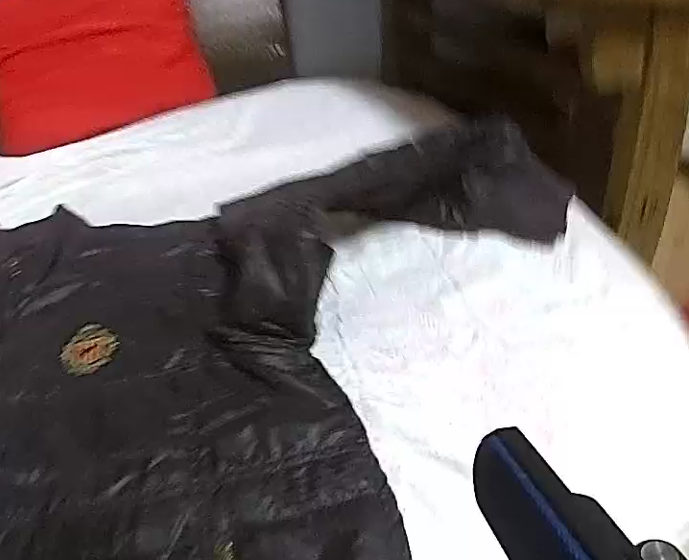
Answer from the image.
What depth would a depth sensor at the camera report for the surface at x=604, y=66? Tell me briefly.
Around 55.5 cm.
Identify whichever of the surface at x=247, y=481 and the surface at x=118, y=220 lies farther from the camera. Tell me briefly.
the surface at x=118, y=220
Say which is nearer to the lens: the surface at x=34, y=51 or the surface at x=384, y=12. Answer in a sentence.
The surface at x=34, y=51 sits closer.
distance camera the surface at x=541, y=115
Tell me briefly.
Approximately 87.6 cm.
I'd like the distance from the camera to the surface at x=255, y=528. Answer in a sentence.
The depth is 30.8 cm.
Roughly how far is the surface at x=541, y=115 from the surface at x=384, y=12 in the actual scene? Tell me briefly.
48.7 cm or so.
Using depth, how far is the surface at x=255, y=528 from the surface at x=247, y=481? Answer in a sentence.
That's roughly 3.1 cm.
